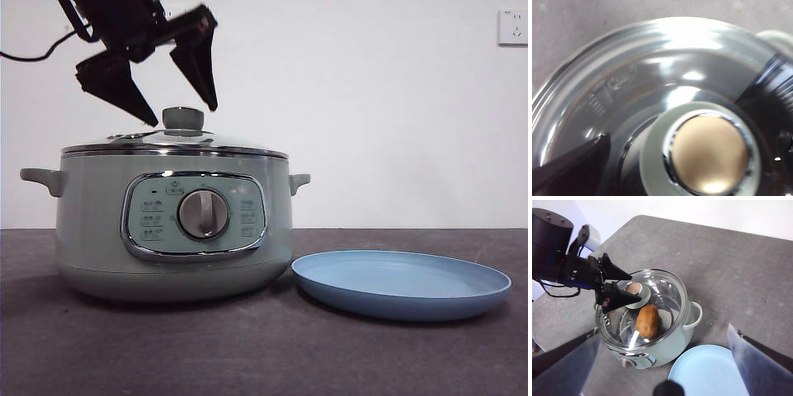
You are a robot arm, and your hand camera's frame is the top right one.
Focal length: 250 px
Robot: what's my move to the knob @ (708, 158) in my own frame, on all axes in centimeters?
0.7 to the right / 0.8 down / 0.6 back
